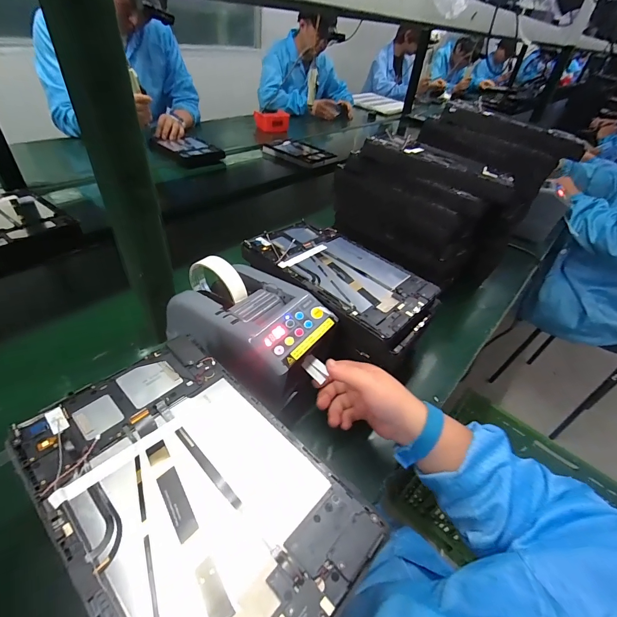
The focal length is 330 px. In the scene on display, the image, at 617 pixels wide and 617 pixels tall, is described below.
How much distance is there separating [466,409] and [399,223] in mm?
891

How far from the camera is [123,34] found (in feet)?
3.970

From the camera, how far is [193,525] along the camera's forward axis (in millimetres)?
212

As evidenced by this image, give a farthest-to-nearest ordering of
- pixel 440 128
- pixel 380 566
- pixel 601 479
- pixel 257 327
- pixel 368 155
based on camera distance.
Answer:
1. pixel 601 479
2. pixel 440 128
3. pixel 368 155
4. pixel 380 566
5. pixel 257 327

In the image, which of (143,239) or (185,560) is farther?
(143,239)

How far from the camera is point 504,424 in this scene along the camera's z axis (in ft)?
3.671

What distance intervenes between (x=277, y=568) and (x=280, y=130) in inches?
64.96

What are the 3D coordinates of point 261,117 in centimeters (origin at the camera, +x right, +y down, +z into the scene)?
(-21.4, -86.7, 150.0)

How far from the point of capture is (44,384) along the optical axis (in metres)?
0.432

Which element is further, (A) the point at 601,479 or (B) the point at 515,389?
(B) the point at 515,389

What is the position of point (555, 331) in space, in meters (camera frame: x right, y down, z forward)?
(0.884, 0.082, 1.182)

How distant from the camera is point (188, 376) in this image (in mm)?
293

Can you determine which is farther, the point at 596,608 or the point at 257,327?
the point at 257,327

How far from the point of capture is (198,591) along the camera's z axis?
7.38 inches

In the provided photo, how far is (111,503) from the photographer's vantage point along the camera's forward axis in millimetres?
217

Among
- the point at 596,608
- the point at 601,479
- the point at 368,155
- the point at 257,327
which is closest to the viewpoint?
the point at 596,608

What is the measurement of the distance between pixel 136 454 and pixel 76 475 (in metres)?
0.038

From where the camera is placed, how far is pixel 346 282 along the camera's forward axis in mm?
422

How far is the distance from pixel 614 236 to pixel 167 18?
1486 millimetres

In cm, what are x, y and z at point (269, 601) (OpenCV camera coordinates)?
(-2.2, 16.6, 18.7)

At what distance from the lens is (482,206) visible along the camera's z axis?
513 millimetres

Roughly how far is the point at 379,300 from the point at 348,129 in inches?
74.59

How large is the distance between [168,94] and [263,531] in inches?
65.59
